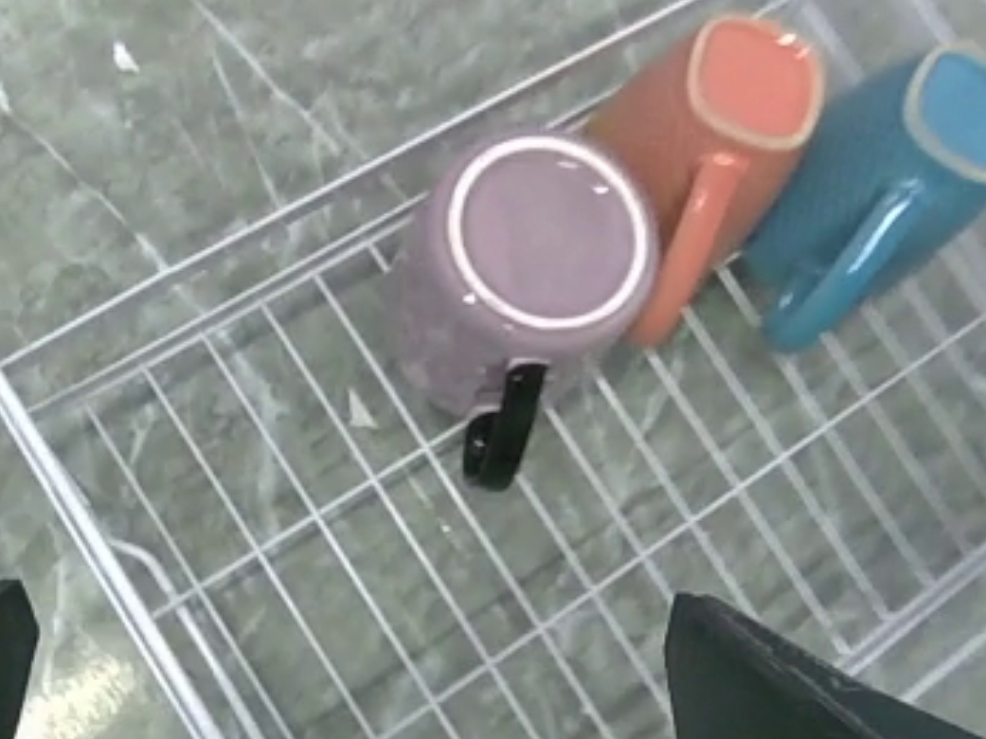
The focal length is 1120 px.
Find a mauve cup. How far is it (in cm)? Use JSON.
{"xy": [524, 268], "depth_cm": 37.4}
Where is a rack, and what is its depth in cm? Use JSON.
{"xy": [404, 657], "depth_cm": 47.1}
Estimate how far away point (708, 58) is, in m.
0.382
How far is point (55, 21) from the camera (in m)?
0.503
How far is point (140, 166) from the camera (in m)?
0.496
